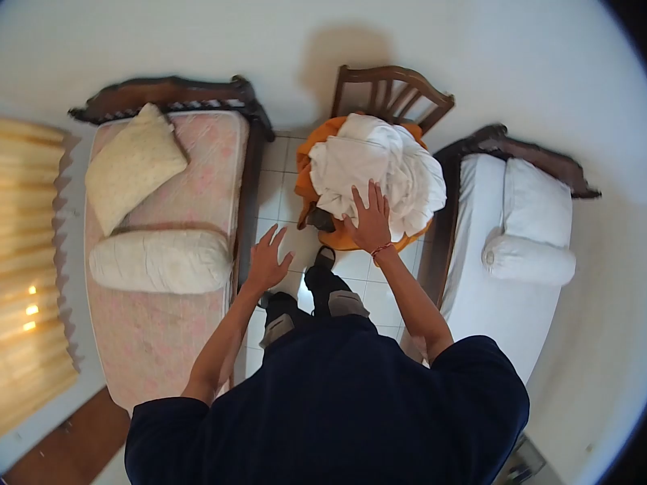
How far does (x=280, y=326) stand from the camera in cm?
74.1

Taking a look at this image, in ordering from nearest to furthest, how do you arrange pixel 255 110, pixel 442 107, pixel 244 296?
1. pixel 244 296
2. pixel 442 107
3. pixel 255 110

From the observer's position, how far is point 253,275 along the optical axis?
549 mm

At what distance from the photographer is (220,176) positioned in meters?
0.952

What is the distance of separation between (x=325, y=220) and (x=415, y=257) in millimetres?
789

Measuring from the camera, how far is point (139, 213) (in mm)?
971

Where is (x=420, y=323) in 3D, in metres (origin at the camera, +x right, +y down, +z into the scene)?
(0.203, 0.165, 0.468)

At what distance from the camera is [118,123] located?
2.945 ft

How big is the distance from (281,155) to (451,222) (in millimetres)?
1046

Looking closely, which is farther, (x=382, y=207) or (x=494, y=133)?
(x=494, y=133)

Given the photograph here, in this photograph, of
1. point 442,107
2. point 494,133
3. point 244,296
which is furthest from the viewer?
point 494,133

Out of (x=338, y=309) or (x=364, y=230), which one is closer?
(x=364, y=230)

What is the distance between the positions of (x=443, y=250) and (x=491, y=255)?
0.940 feet

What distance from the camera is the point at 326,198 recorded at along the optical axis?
3.104ft

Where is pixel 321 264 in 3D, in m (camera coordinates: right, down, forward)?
(-0.012, 0.141, 1.584)

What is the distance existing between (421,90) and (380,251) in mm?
509

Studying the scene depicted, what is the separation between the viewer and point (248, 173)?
1.067 meters

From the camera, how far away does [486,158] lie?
974 millimetres

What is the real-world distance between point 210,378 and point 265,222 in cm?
121.0

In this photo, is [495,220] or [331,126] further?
[495,220]

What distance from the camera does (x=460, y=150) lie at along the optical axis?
1.051 meters

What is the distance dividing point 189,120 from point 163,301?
34.63 inches

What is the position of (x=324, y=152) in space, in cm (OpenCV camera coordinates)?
(0.9, -32.5, 86.2)
